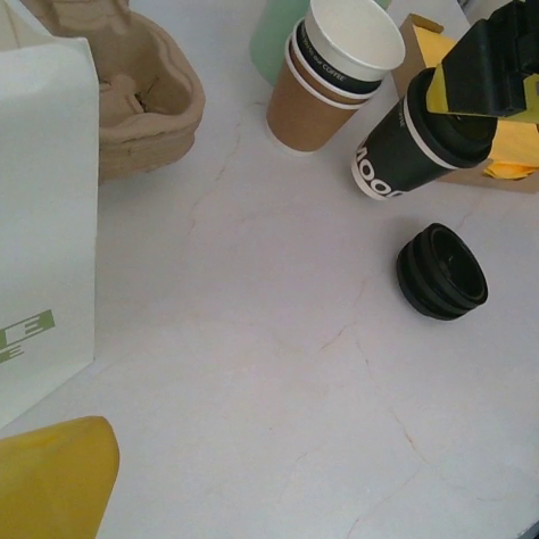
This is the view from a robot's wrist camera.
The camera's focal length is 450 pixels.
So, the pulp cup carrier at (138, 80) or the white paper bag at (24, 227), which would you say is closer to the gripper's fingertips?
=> the white paper bag
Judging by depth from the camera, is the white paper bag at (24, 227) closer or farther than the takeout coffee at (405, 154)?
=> closer
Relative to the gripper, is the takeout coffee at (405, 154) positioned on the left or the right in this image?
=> right
